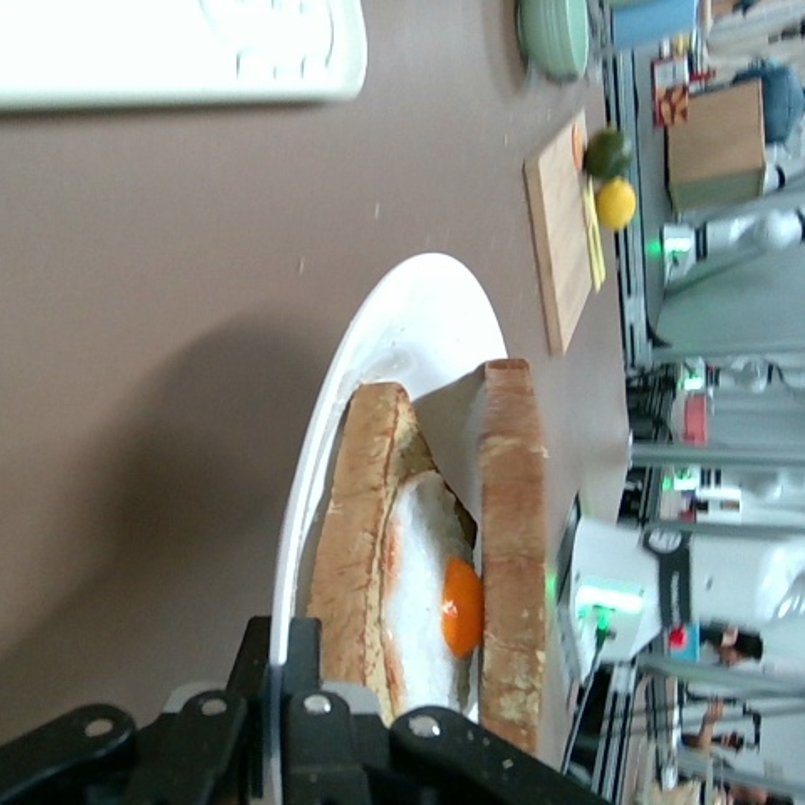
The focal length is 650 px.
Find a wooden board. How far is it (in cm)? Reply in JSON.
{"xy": [554, 176], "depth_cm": 77.0}
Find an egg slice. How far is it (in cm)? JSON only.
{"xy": [430, 596], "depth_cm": 20.7}
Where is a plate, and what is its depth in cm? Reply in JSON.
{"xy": [423, 334], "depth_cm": 24.5}
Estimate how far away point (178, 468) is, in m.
0.247
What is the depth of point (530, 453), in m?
0.210
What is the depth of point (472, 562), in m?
0.225
